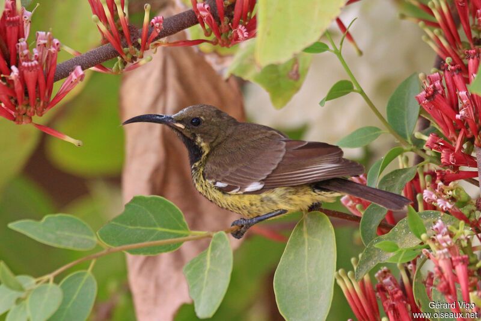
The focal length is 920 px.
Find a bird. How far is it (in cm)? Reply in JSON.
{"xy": [264, 167], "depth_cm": 34.1}
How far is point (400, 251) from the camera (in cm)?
26.9
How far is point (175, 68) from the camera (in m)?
0.42
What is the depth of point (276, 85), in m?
0.37
